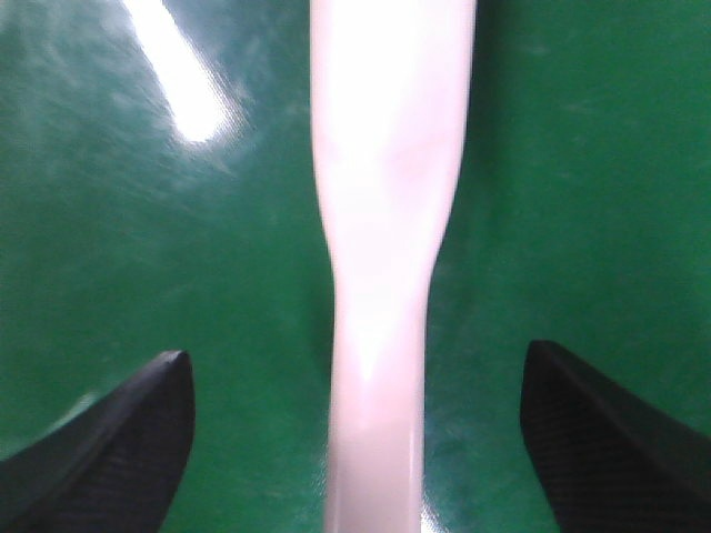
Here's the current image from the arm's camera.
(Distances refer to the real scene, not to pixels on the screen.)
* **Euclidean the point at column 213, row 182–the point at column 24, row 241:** 73 mm.
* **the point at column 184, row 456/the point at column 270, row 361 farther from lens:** The point at column 270, row 361.
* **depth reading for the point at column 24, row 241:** 200 mm.
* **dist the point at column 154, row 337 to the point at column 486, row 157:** 139 mm.
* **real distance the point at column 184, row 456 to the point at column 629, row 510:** 70 mm.
